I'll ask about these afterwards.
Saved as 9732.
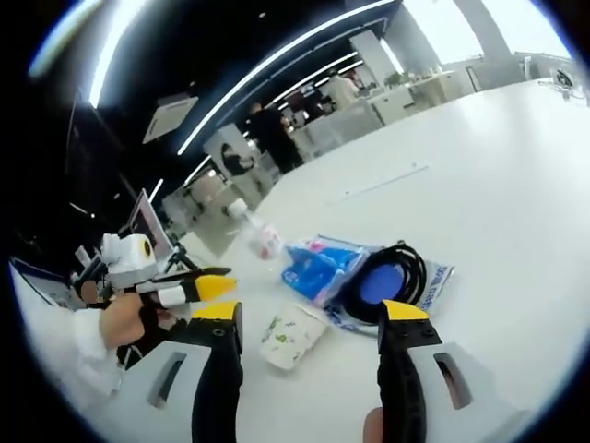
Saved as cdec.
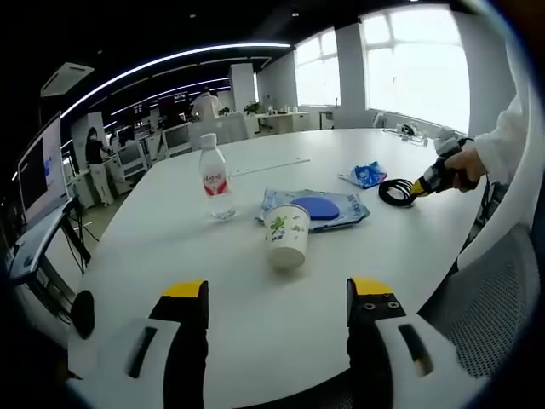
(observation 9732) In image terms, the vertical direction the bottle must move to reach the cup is down.
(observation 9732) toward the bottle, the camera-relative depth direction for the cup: farther
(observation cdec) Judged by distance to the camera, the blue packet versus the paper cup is farther.
